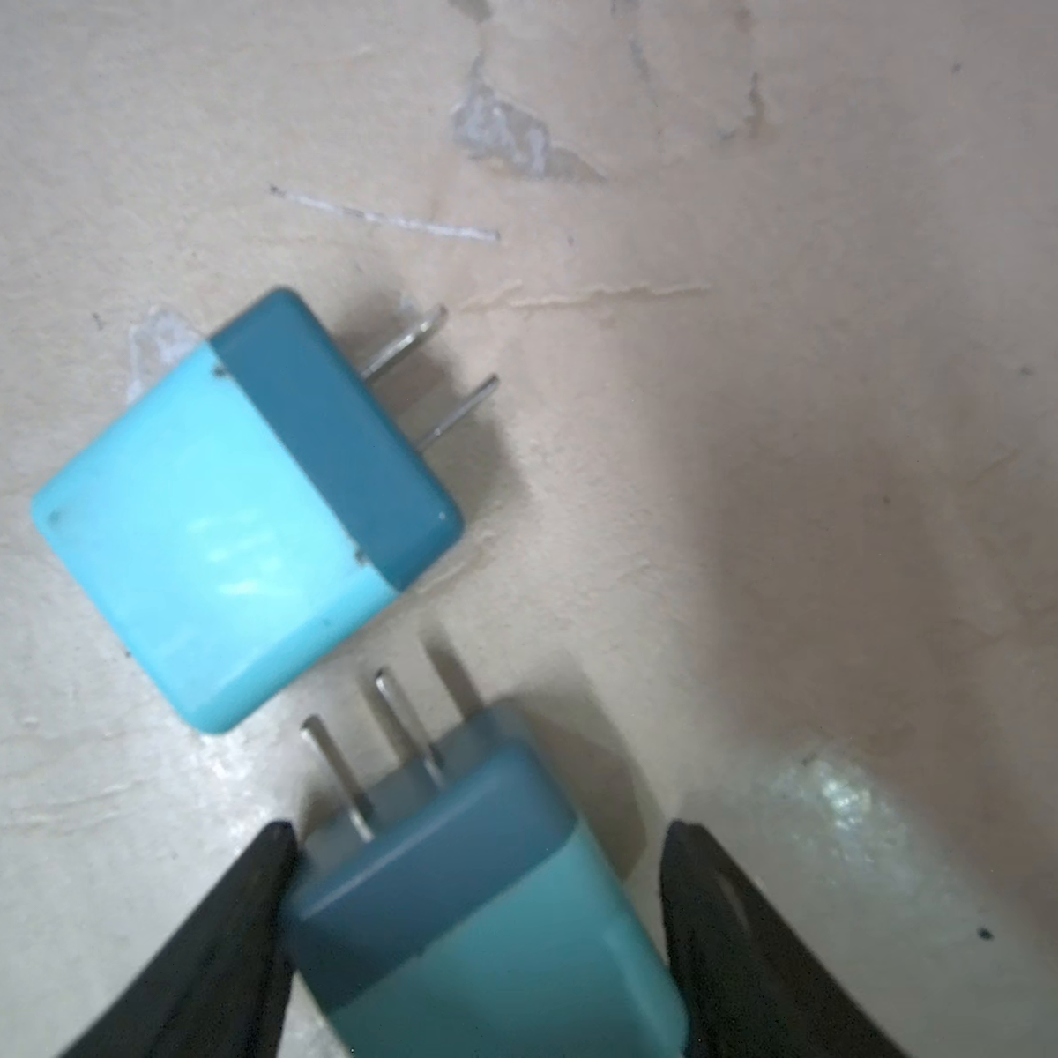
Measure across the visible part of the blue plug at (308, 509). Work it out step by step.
True size: about 3.9 cm
Opposite edges: (187, 356), (385, 606)
Size in the image = sqrt((385 - 187)^2 + (606 - 356)^2) = 319 px
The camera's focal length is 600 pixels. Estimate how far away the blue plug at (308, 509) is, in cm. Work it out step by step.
Distance = focal length * true size / size in the image = 600 * 3.9 / 319 = 7.3 cm
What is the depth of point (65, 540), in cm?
7.6
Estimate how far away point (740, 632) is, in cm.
10.7
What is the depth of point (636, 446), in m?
0.107
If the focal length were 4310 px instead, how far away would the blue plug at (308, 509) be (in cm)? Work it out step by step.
Distance = focal length * true size / size in the image = 4310 * 3.9 / 319 = 52.7 cm
